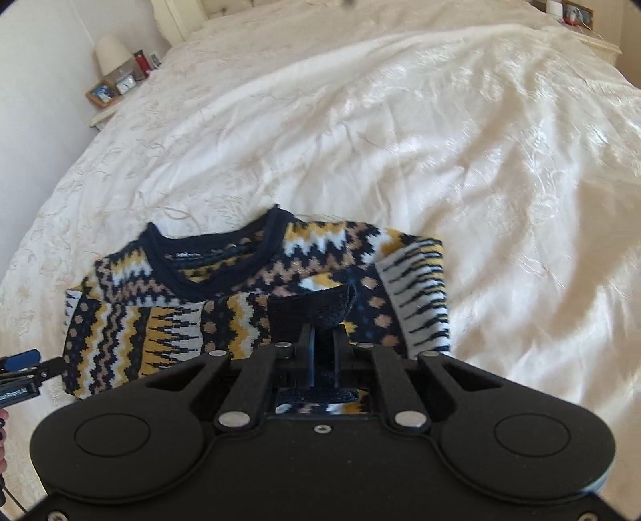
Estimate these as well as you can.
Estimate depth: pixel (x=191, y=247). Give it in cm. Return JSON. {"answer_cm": 31.3}
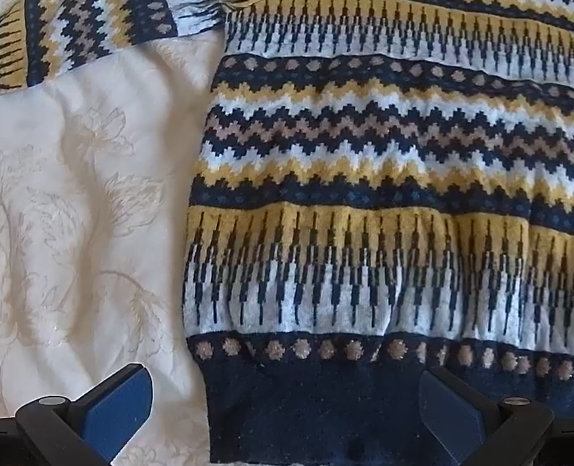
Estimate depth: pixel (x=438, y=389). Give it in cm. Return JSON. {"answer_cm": 12.0}
